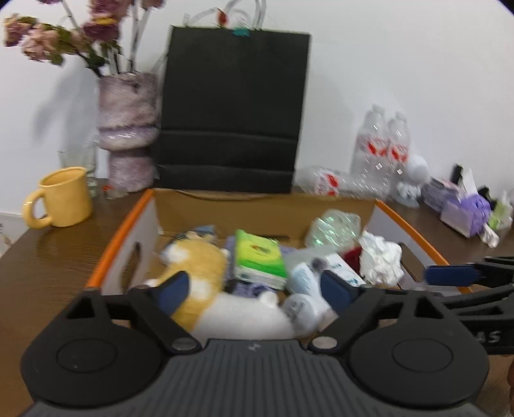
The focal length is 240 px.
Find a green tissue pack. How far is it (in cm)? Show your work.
Location: (257, 259)
Edges: (235, 253), (284, 266)
Size in the image = sqrt((284 - 235)**2 + (266 - 253)**2) = 51 px
True size ~ 5.1 cm
Distance = focal length * true size / size in the image = 240 * 5.1 / 51 = 24.0 cm
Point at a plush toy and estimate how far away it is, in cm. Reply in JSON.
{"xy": [209, 313], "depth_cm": 15.9}
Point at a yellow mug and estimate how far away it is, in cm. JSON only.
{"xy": [63, 190], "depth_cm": 28.9}
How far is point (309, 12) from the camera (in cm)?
38.3
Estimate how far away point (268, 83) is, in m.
0.369
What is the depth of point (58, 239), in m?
0.282
